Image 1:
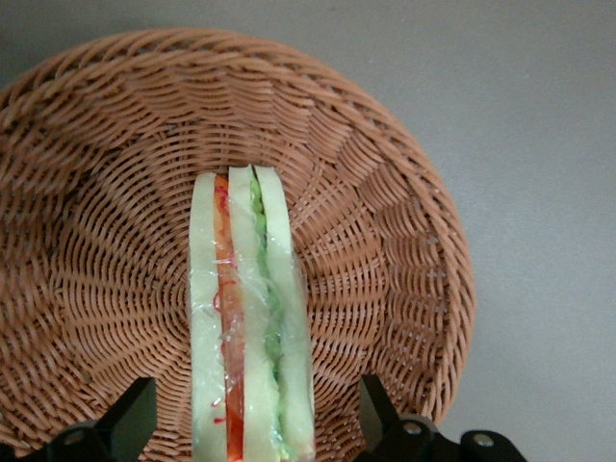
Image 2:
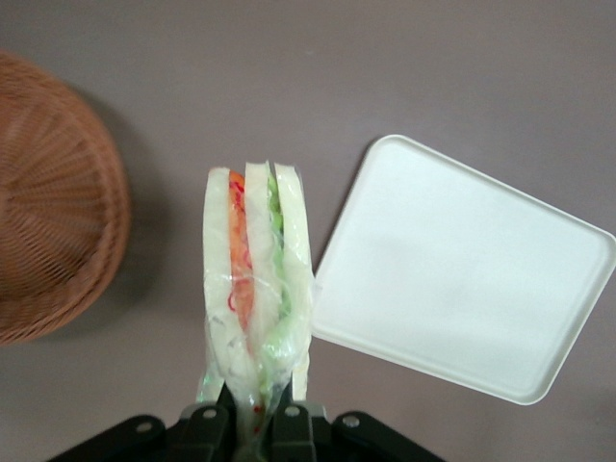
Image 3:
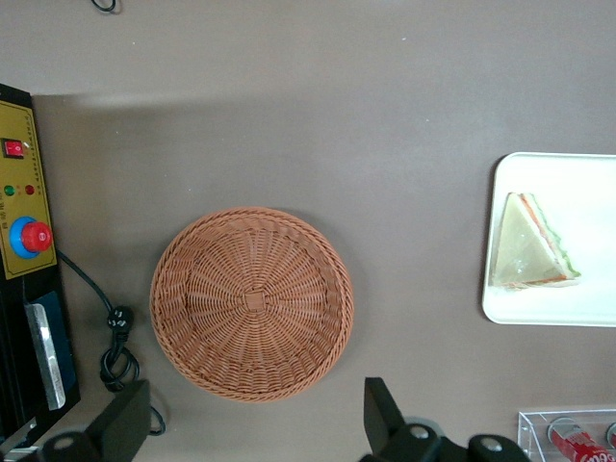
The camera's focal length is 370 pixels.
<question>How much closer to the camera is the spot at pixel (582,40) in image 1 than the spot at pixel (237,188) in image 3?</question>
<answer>347 mm</answer>
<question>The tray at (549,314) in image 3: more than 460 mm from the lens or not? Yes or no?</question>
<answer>Yes</answer>
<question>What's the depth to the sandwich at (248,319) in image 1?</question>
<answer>155 mm</answer>
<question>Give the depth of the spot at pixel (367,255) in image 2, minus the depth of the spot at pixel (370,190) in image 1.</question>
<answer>248 mm</answer>
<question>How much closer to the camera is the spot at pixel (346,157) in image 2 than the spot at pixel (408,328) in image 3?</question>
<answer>155 mm</answer>
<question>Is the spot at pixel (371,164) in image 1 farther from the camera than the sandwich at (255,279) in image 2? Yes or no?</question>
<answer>Yes</answer>
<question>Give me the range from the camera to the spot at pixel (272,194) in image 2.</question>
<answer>163 mm</answer>
